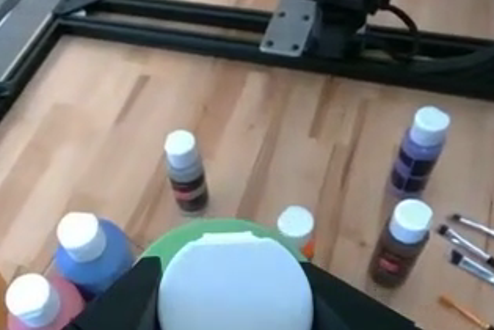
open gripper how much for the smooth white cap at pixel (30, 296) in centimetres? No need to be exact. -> 3
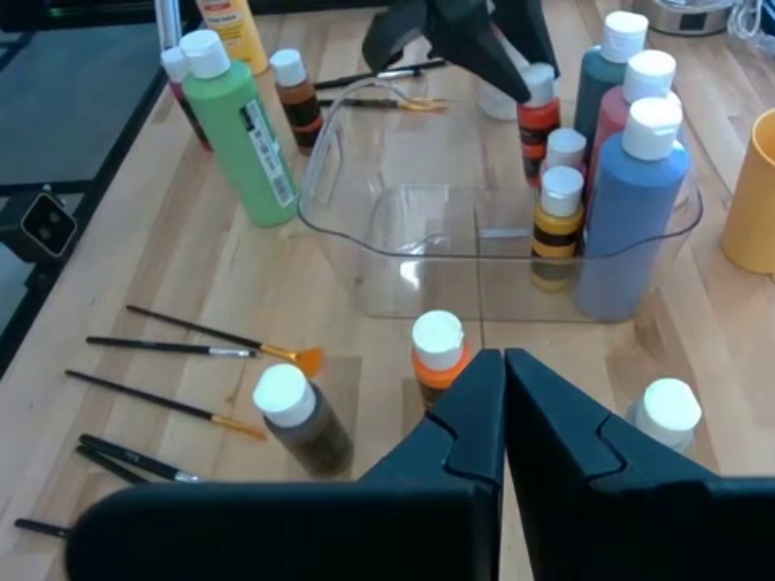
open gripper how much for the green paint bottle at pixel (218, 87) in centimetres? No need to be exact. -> 5
